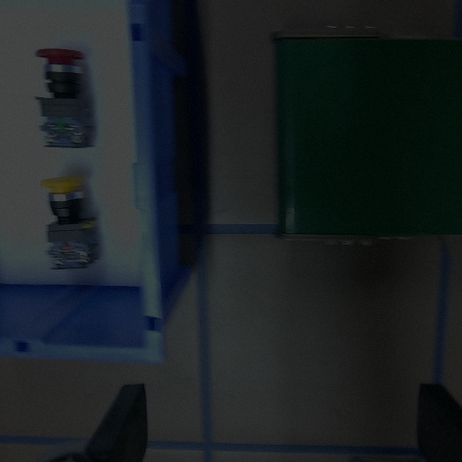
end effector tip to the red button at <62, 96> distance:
313 mm
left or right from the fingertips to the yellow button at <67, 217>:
left
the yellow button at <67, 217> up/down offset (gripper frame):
45 mm up
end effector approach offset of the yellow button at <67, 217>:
231 mm
